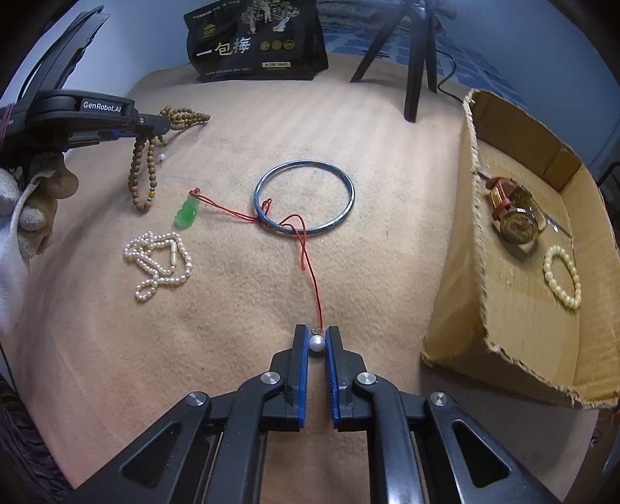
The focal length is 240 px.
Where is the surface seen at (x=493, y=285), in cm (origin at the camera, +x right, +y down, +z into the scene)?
(11.9, 1.9, 12.0)

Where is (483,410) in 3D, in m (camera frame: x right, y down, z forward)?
(0.105, 0.093, 0.091)

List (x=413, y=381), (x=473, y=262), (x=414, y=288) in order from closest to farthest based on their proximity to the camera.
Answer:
(x=473, y=262), (x=413, y=381), (x=414, y=288)

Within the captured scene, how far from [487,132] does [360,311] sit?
0.25 meters

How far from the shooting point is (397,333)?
119 mm

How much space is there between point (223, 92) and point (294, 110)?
0.15 m

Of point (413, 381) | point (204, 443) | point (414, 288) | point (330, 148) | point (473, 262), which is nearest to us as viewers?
point (204, 443)

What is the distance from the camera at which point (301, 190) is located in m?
0.17

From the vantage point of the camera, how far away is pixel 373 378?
0.245ft

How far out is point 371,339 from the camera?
11.9 centimetres

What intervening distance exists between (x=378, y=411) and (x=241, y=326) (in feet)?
0.30

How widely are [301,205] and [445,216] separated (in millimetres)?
105

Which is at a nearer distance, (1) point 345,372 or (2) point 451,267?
(1) point 345,372

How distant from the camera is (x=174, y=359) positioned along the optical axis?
0.12 m

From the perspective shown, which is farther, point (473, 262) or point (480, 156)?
point (480, 156)

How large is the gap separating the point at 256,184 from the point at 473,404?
0.701 feet

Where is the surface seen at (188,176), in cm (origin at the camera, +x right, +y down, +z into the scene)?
(-11.0, -7.0, 19.0)

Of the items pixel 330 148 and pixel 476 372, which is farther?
pixel 330 148

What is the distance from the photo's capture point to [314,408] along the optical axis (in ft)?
0.34

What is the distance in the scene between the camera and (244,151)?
199 mm

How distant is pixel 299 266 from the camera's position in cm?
14.1

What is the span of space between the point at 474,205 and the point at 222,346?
14.5 centimetres

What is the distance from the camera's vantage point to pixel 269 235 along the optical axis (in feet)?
0.50
